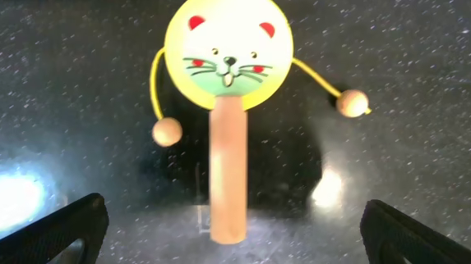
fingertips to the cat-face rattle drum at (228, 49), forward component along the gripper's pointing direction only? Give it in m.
0.029 meters
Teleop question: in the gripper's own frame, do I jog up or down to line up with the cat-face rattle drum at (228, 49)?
up
